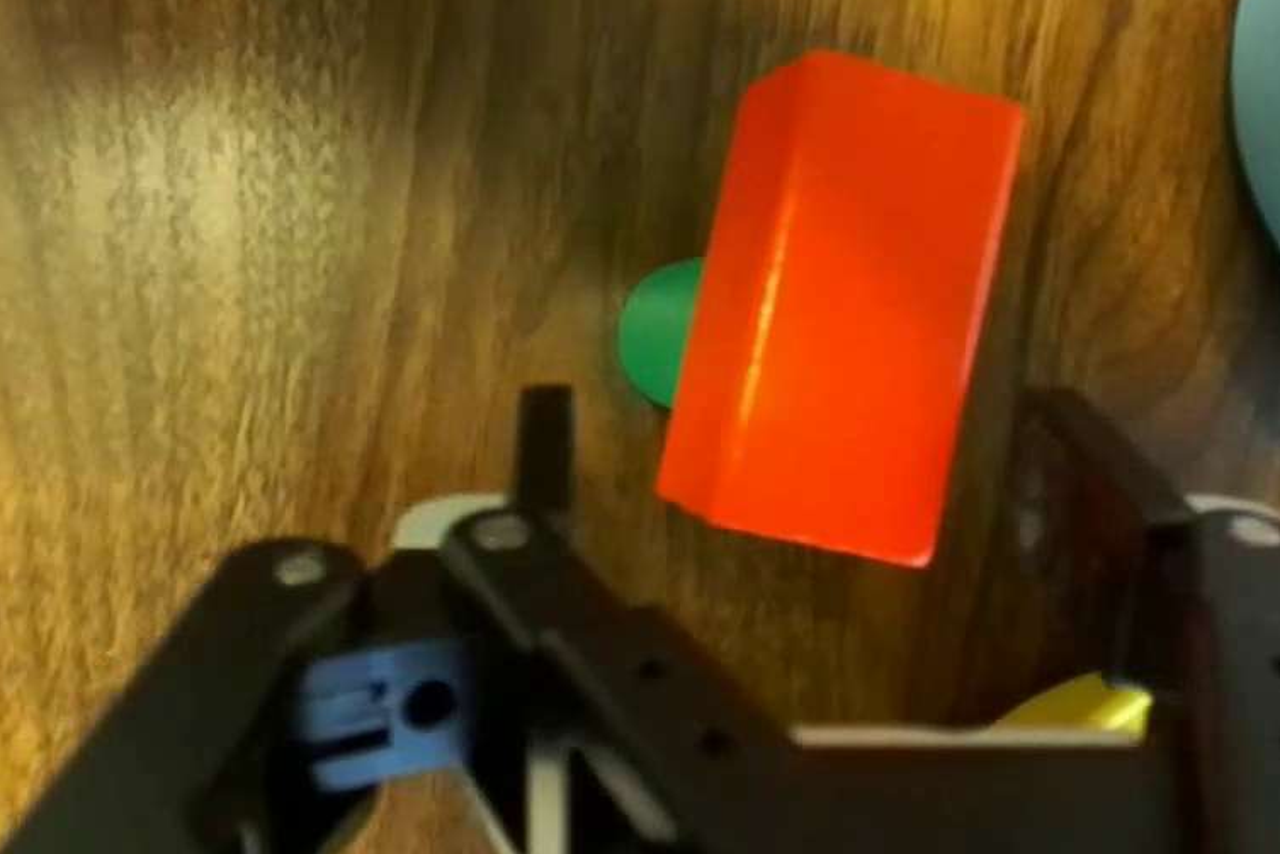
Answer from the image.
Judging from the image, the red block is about 59 millimeters long.
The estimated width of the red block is 37 millimeters.
